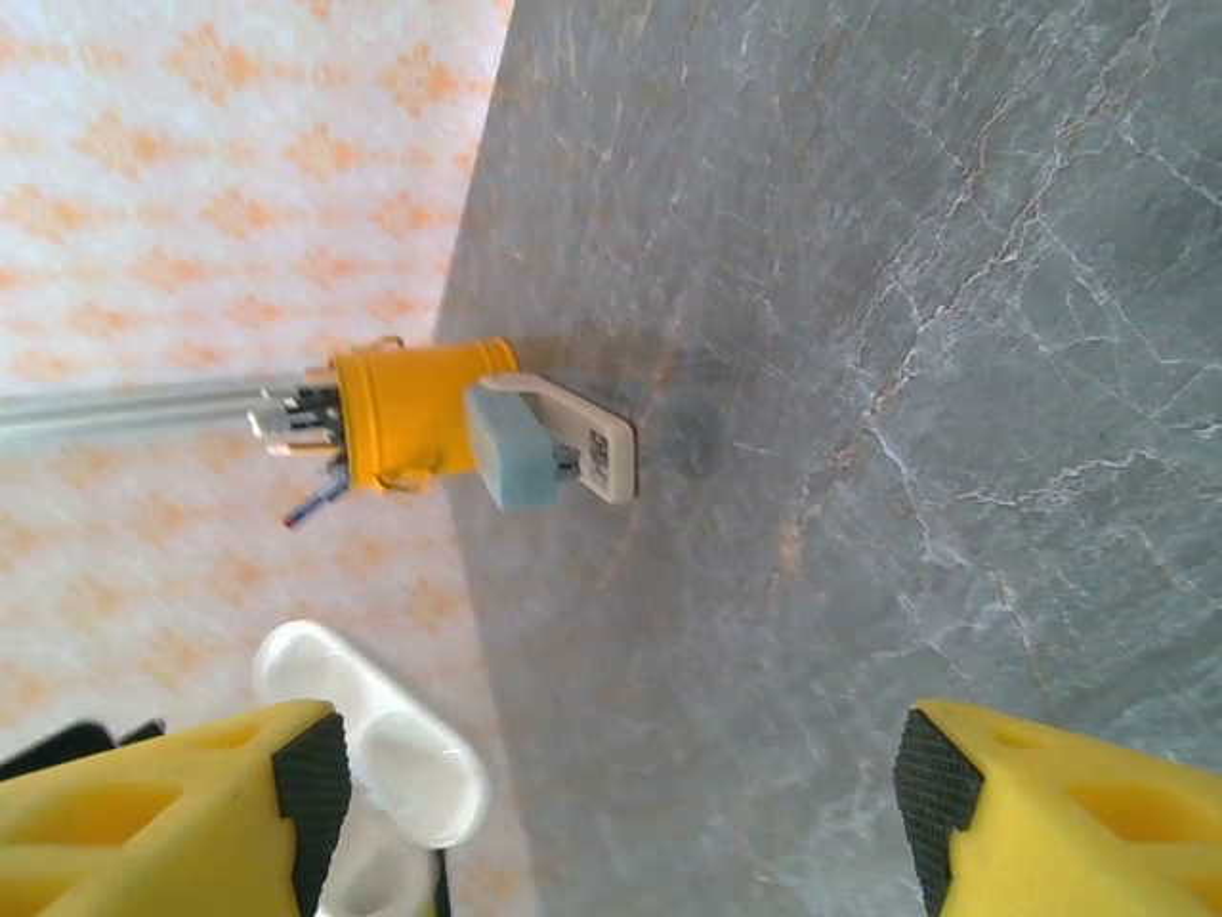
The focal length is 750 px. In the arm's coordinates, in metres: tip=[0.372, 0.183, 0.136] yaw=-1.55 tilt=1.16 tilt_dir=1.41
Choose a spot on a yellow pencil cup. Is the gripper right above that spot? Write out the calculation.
Yellow pencil cup: pixel (401, 392)
Going straight down, the gripper lands at: (1201, 566)
Error right in the picture: about -0.401 m
Error up in the picture: about -0.036 m (measured in the arm's xy plane; from this camera angle, the point appears above the landing spot)
Picture right, in the arm's axes = (cos(yaw), sin(yaw)) = (cos(-1.55), sin(-1.55)) = (0.021, -1.000)
Picture up, in the arm's axes = (-sin(yaw), cos(yaw)) = (1.000, 0.021)
Move = error right * picture right + error up * picture up = -0.401 * (0.021, -1.000) + (-0.036) * (1.000, 0.021) = (-0.044, 0.400) m
New position = tip + move = (0.372, 0.183) + (-0.044, 0.400) = (0.328, 0.583) m
Length of the move = sqrt((-0.044)^2 + 0.400^2) = 0.402 m
Lined up (within 0.02 m)? 0.402 >= 0.02, so no
